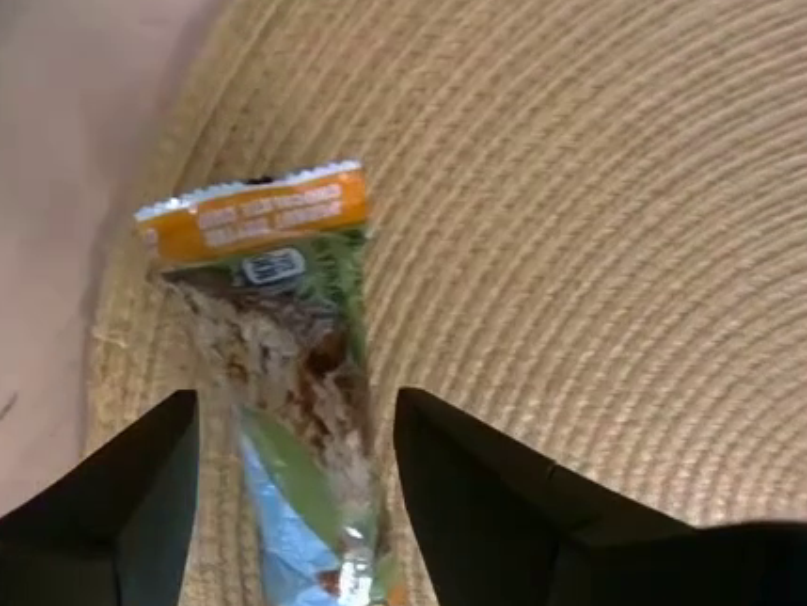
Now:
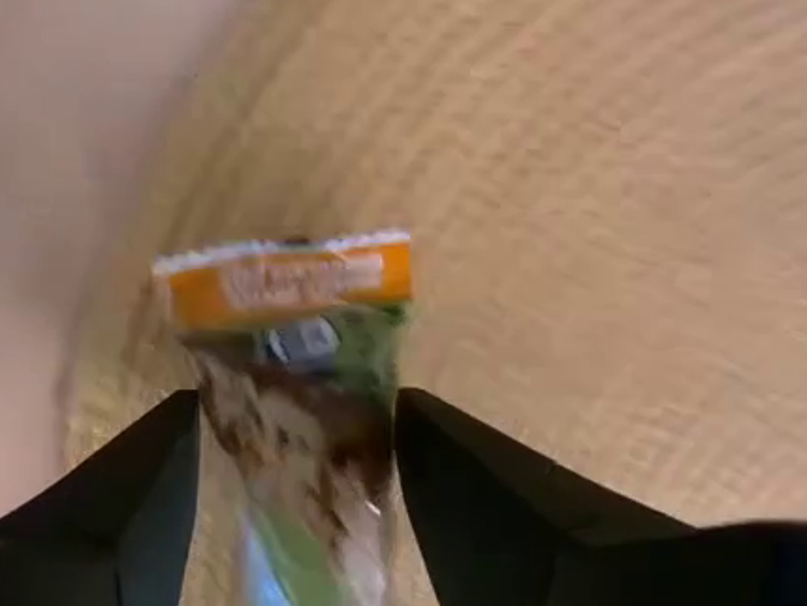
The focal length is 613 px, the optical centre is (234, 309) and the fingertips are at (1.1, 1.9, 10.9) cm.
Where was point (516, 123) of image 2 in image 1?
[501, 66]
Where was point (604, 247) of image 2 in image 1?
[576, 179]
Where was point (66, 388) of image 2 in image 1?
[95, 298]
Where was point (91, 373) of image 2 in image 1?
[116, 286]
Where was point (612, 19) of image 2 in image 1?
out of view
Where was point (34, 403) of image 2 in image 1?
[62, 321]
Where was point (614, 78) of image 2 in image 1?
[589, 25]
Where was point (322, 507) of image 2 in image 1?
[305, 411]
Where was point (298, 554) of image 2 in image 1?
[287, 454]
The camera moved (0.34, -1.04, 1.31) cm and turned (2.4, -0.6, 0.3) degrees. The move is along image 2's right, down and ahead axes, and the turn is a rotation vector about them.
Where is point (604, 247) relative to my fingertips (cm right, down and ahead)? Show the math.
Match in image 1: (576, 179)
Lens distortion: small
Corrected for the turn = (576, 179) rotated by (-2.4, 0.6, -0.3) degrees = (581, 203)
Parallax in y = 203 - 247 = -44 px
Pixels from centre = 203 - 309 = -106 px
Depth = (focal length × move down - pixels from centre × move ahead) / parallax = (613 × (-1.04) - (-106) × 1.31) / (-44) = (-637.52 - (-138.86)) / (-44) = -498.66 / (-44) = 11.3 cm
Right of the camera = (x - centre x) × depth / focal length = (604 - 234) × 11.3 / 613 = 6.8 cm
Down from the camera = (y - centre y) × depth / focal length = (247 - 309) × 11.3 / 613 = -1.1 cm
Offset = (right, down, depth) - fingertips = (6.8, -1.1, 11.3) - (1.1, 1.9, 10.9) = (5.7, -3.0, 0.4) cm
Is that point where the fingertips would close? no
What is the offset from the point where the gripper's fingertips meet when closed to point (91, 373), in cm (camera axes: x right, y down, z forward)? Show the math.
Match in image 1: (116, 286)
Lens distortion: small
Corrected for the turn = (116, 286) rotated by (-2.4, 0.6, -0.3) degrees = (123, 312)
Parallax in y = 312 - 373 = -61 px
Pixels from centre = 312 - 309 = 3 px
Depth = (focal length × move down - pixels from centre × move ahead) / parallax = (613 × (-1.04) - 3 × 1.31) / (-61) = (-637.52 - 3.93) / (-61) = -641.45 / (-61) = 10.5 cm
Right of the camera = (x - centre x) × depth / focal length = (91 - 234) × 10.5 / 613 = -2.4 cm
Down from the camera = (y - centre y) × depth / focal length = (373 - 309) × 10.5 / 613 = 1.1 cm
Offset = (right, down, depth) - fingertips = (-2.4, 1.1, 10.5) - (1.1, 1.9, 10.9) = (-3.5, -0.8, -0.4) cm
Is that point where the fingertips would close? maybe
